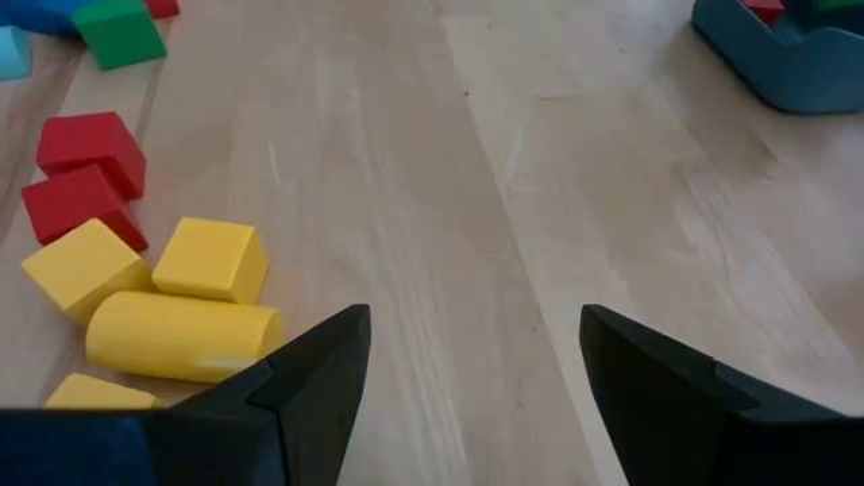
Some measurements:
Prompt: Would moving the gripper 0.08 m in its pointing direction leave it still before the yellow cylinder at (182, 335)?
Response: no

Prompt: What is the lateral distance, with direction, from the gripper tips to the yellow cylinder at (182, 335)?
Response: left 0.100 m

